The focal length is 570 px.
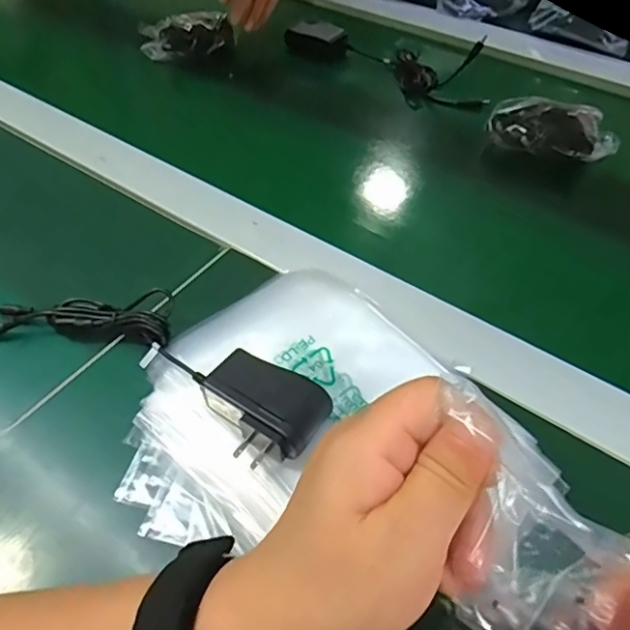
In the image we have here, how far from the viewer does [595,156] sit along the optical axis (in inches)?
21.62

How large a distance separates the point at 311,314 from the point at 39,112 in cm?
43.7

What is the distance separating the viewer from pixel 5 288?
1.575 feet

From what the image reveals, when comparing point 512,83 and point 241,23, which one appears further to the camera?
point 512,83

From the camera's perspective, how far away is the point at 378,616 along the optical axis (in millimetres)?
172

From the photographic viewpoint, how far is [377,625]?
173 millimetres

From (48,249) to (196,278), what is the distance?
13.8 cm

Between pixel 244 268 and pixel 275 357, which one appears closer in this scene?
pixel 275 357

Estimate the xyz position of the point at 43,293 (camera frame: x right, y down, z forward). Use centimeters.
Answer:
(-23.3, -1.9, 49.1)

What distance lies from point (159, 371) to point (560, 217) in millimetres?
441

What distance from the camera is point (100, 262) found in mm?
505

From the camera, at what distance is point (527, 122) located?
56.3cm

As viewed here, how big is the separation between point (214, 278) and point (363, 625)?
0.342 metres

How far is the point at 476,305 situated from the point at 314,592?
1.650 feet

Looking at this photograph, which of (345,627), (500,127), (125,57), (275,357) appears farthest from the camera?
(125,57)

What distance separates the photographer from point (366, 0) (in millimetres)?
821

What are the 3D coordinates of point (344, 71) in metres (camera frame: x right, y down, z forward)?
(0.039, -0.319, 0.748)

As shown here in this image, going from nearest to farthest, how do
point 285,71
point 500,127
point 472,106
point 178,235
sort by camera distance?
point 178,235
point 500,127
point 472,106
point 285,71

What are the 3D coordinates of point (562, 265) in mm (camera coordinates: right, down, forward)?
(261, -53, 602)

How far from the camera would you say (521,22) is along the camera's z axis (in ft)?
2.483

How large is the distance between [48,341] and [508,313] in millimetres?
455

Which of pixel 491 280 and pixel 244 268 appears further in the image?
pixel 491 280

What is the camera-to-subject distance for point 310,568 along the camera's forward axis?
0.176 metres
